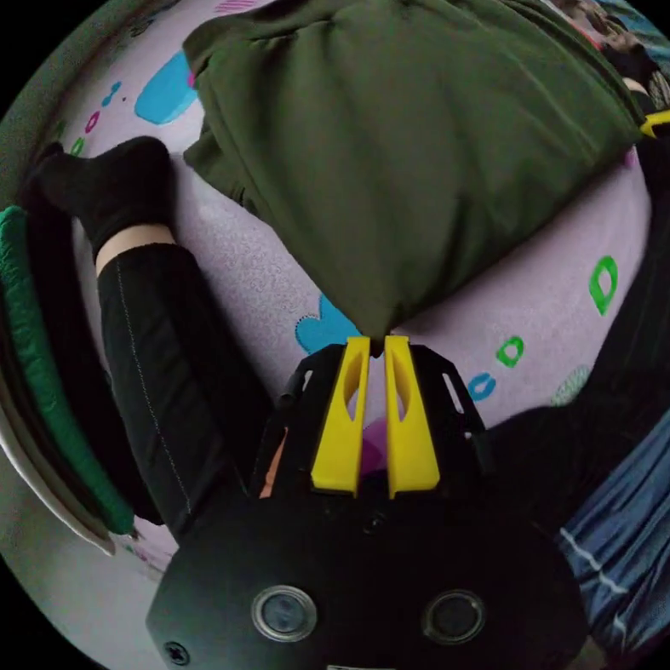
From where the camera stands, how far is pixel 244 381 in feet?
0.677

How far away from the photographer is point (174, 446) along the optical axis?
155 mm

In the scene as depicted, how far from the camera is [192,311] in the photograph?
0.637 feet

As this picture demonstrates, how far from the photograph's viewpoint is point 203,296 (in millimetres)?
210

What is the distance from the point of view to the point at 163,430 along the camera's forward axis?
0.157 meters

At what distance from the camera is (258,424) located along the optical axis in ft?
0.635
